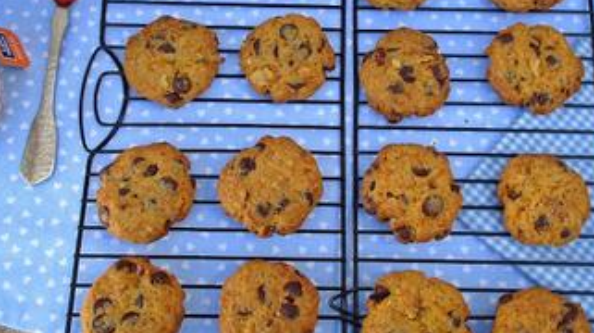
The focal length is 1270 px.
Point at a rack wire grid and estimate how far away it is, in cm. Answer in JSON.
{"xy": [217, 137], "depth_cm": 85.2}
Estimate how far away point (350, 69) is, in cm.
87.0
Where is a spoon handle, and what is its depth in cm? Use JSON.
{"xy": [45, 113], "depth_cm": 85.8}
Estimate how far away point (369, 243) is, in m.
0.834
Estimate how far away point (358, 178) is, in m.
0.841
